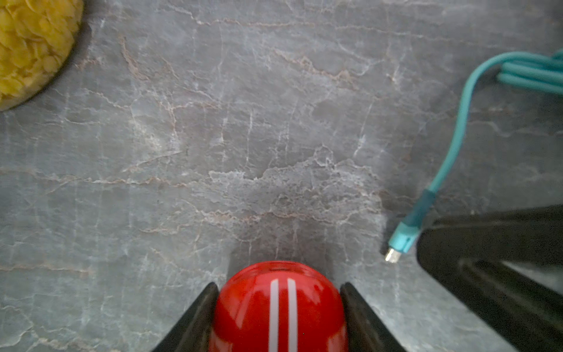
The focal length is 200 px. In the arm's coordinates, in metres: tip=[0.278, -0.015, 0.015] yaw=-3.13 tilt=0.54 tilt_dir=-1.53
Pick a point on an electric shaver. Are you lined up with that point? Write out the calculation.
Electric shaver: pixel (279, 307)
Where the gripper would land: (279, 289)
Error right in the image ≈ 0.000 m
Error up in the image ≈ 0.006 m (as if seen from straight overhead; perspective puts the point's pixel below the landing spot)
Image right, in the arm's axes = (cos(yaw), sin(yaw)) = (cos(-3.13), sin(-3.13)) = (-1.000, -0.012)
Image up, in the arm's axes = (-sin(yaw), cos(yaw)) = (0.012, -1.000)
Move = error right × image right + error up × image up = 0.000 × (-1.000, -0.012) + 0.006 × (0.012, -1.000) = (0.000, -0.006) m
New position = tip + move = (0.278, -0.015) + (0.000, -0.006) = (0.278, -0.021) m
Length of the move = √(0.000² + (-0.006)²) = 0.006 m
Lined up (within 0.02 m)? 0.006 < 0.02, so yes
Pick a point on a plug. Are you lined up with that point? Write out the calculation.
Plug: pixel (405, 238)
Where the gripper would land: (279, 289)
Error right in the image ≈ 0.063 m
Error up in the image ≈ 0.022 m
Image right, in the arm's axes = (cos(yaw), sin(yaw)) = (cos(-3.13), sin(-3.13)) = (-1.000, -0.012)
Image up, in the arm's axes = (-sin(yaw), cos(yaw)) = (0.012, -1.000)
Move = error right × image right + error up × image up = 0.063 × (-1.000, -0.012) + 0.022 × (0.012, -1.000) = (-0.063, -0.023) m
New position = tip + move = (0.278, -0.015) + (-0.063, -0.023) = (0.215, -0.038) m
Length of the move = √((-0.063)² + (-0.023)²) = 0.067 m
Lined up (within 0.02 m)? 0.067 ≥ 0.02, so no
